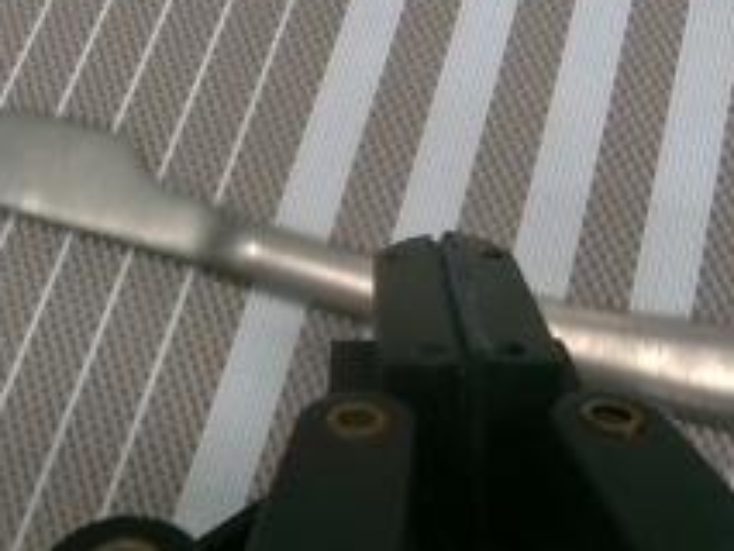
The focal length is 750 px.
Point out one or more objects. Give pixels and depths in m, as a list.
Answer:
- knife (156, 208): 0.143 m

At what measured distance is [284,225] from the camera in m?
0.143

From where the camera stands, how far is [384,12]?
15.4 centimetres

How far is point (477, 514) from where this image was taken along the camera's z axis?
0.266 feet

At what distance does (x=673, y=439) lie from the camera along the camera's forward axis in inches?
2.68

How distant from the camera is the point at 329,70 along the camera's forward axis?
15.1 centimetres

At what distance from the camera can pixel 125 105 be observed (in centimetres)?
15.1

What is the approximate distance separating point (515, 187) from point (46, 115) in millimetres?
95

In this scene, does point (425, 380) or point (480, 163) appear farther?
point (480, 163)

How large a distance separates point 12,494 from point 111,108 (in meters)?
0.075

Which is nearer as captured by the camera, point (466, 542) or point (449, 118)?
point (466, 542)

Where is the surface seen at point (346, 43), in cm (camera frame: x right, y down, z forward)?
(-0.4, -4.8, 15.3)

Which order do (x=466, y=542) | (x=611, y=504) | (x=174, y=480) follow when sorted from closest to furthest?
1. (x=611, y=504)
2. (x=466, y=542)
3. (x=174, y=480)

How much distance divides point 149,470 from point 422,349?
0.236ft

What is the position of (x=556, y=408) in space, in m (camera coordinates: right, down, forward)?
(0.019, 0.013, 0.074)

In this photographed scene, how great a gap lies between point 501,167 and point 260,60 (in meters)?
0.054

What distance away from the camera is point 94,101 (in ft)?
0.496

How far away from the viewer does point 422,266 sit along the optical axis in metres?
0.099
